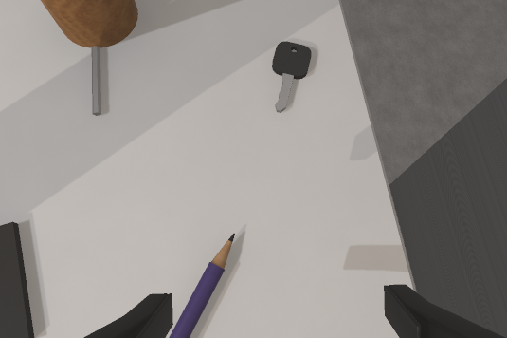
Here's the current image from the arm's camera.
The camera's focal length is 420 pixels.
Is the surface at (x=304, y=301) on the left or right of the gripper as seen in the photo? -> Right
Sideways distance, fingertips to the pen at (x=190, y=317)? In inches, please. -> Left by 1.5 inches
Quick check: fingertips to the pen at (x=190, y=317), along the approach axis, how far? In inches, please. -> Approximately 2.0 inches
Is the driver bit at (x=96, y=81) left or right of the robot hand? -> Left
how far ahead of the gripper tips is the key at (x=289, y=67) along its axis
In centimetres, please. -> Approximately 9.9 centimetres
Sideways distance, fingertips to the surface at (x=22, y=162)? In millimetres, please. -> Left by 125 millimetres
